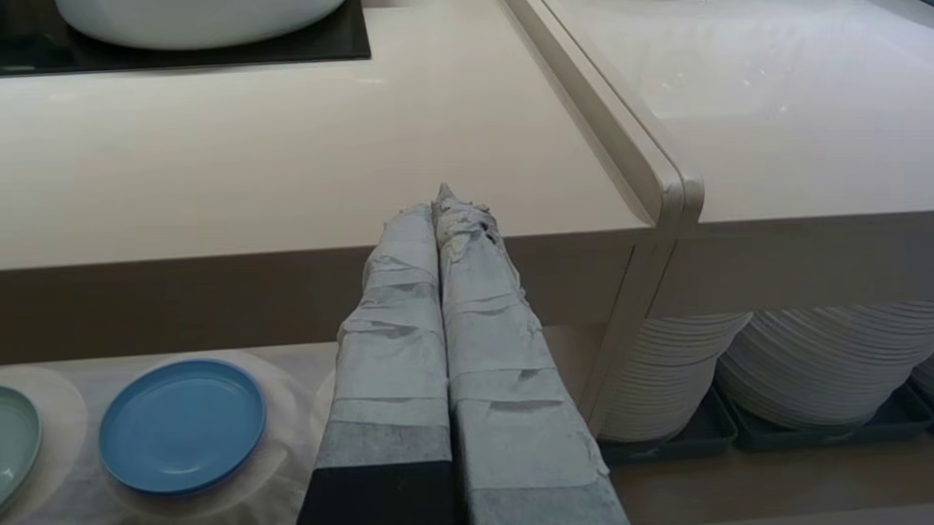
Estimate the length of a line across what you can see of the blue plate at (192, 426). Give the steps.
Real size ≈ 19.2 cm
Edge pixels: (101, 426), (265, 426)
Size in pixels = 265 - 101 = 164 px
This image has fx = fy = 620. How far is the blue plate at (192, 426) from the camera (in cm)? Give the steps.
Depth = focal length · real size / size in pixels = 620 · 19.2 / 164 = 72.6 cm
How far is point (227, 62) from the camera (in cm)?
57.3
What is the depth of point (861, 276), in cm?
44.6
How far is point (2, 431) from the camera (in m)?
0.73
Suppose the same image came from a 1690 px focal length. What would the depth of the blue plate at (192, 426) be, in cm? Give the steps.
Depth = focal length · real size / size in pixels = 1690 · 19.2 / 164 = 197.9 cm
